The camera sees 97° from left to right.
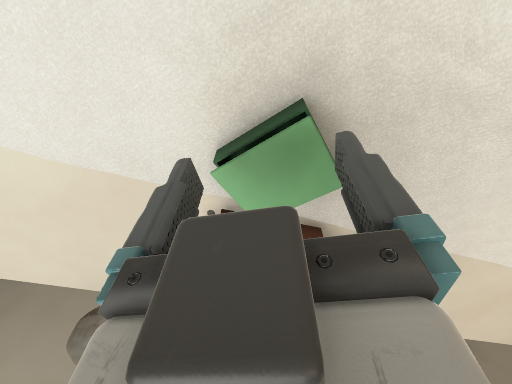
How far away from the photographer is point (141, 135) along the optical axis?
23.2cm

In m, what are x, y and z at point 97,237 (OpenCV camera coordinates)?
(-0.237, 0.068, 0.341)

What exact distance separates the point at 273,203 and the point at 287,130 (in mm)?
78

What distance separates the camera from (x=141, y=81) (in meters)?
0.199

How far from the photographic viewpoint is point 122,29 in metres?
0.175

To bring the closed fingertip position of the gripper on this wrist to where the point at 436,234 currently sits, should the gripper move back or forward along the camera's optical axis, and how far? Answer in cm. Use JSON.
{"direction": "back", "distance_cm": 8.2}

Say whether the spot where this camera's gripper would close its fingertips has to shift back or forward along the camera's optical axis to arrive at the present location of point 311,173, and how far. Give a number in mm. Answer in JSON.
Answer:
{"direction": "forward", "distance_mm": 48}

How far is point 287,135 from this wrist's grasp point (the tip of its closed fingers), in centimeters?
4.1

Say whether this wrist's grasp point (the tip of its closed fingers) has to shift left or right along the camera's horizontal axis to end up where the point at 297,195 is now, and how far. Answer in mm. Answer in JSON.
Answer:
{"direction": "right", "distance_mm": 35}

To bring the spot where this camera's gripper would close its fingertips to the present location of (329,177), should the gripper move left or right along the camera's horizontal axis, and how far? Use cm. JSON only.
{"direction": "right", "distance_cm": 6.2}

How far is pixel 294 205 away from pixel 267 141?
7.7 cm

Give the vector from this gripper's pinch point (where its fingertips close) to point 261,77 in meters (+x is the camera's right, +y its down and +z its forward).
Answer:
(0.000, -0.078, 0.038)

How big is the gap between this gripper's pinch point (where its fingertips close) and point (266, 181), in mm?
56

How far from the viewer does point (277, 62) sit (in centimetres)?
18.7

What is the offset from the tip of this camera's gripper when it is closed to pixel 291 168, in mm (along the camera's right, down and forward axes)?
(26, -1, 45)

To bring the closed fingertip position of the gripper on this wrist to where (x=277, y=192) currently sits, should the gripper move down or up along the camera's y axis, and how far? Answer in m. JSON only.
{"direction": "down", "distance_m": 0.020}

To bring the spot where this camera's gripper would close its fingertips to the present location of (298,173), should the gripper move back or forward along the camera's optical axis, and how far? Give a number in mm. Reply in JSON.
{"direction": "forward", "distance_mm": 49}

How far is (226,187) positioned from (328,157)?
9.6cm

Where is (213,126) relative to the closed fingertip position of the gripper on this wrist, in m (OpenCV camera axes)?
(-0.047, -0.044, 0.067)

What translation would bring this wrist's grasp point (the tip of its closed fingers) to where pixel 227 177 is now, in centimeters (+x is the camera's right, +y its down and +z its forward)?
(-3.1, 0.7, 5.3)
